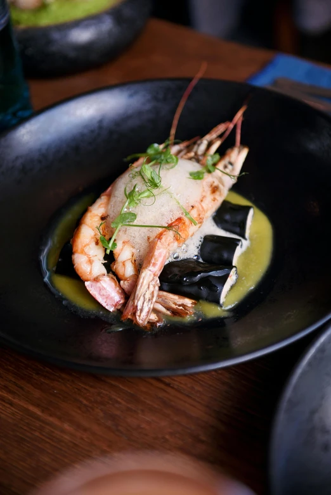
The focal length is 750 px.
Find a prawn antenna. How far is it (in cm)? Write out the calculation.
Position in the image: (184, 100)
Edge pixels: (169, 141), (204, 61)
Apparent span = √((204 − 169)² + (141 − 61)²) = 87 px
True span ≈ 6.0 cm
Depth = focal length × true span / apparent span = 750 × 6.0 / 87 = 51.7 cm
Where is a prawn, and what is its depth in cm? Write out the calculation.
Position in the image: (157, 241)
Edge pixels: (102, 304), (243, 106)
Apparent span = √((243 − 102)² + (304 − 106)²) = 243 px
True span ≈ 14.3 cm
Depth = focal length × true span / apparent span = 750 × 14.3 / 243 = 44.1 cm
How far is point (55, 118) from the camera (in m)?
0.497
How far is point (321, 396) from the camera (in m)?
0.346
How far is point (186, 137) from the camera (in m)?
0.512
